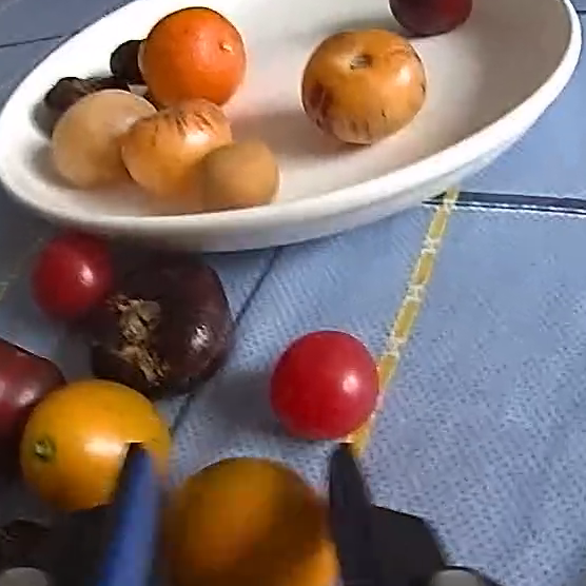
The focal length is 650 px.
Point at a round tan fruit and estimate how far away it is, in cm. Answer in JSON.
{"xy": [362, 82], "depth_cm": 20.9}
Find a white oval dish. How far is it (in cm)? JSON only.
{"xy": [496, 73], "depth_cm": 24.4}
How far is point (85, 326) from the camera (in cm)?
20.8
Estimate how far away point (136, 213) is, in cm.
23.0
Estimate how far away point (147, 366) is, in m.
0.178
